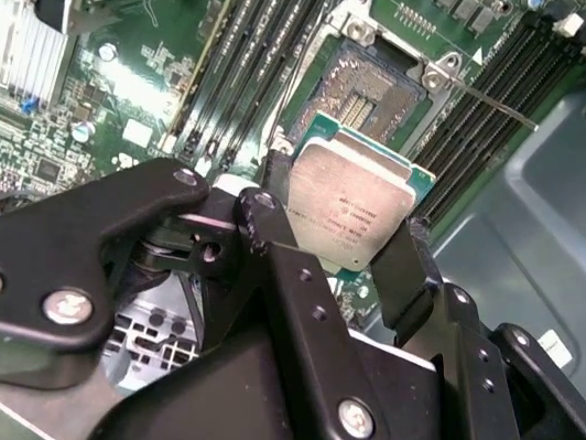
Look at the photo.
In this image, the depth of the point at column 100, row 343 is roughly 6.2 centimetres.
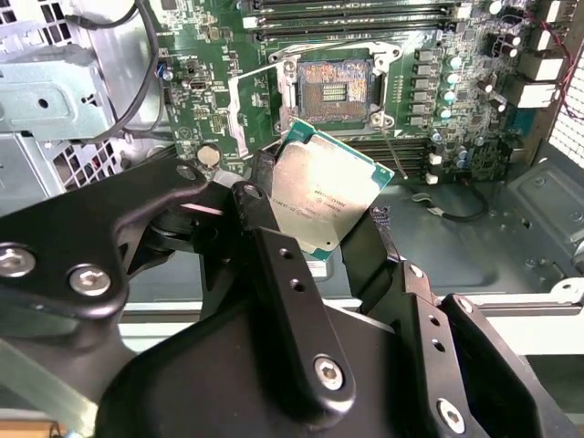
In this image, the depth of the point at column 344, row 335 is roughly 8.3 centimetres.
